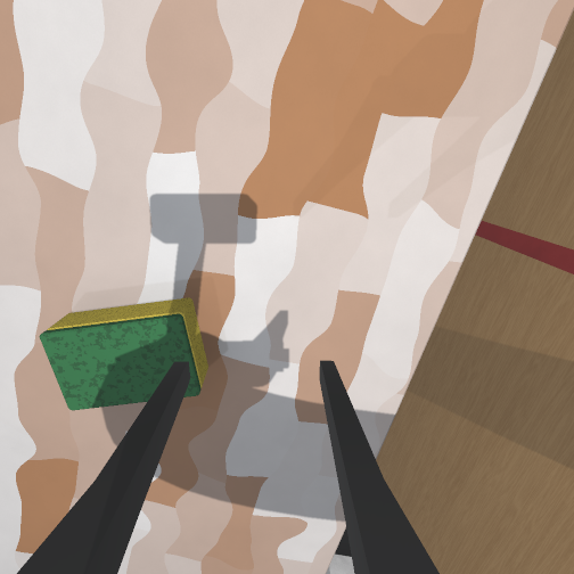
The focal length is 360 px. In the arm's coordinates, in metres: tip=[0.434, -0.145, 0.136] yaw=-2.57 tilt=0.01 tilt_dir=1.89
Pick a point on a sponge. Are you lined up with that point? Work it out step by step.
Sponge: at (124, 352)
Going straight down, the gripper lands at: (264, 284)
Error right in the image ≈ -0.090 m
Error up in the image ≈ -0.035 m
Image right, in the arm's axes = (cos(yaw), sin(yaw)) = (cos(-2.57), sin(-2.57)) = (-0.841, -0.541)
Image up, in the arm's axes = (-sin(yaw), cos(yaw)) = (0.541, -0.841)
Move = error right × image right + error up × image up = -0.090 × (-0.841, -0.541) + (-0.035) × (0.541, -0.841) = (0.057, 0.078) m
New position = tip + move = (0.434, -0.145) + (0.057, 0.078) = (0.491, -0.067) m
Length of the move = √(0.057² + 0.078²) = 0.097 m
Lined up (within 0.02 m)? 0.097 ≥ 0.02, so no
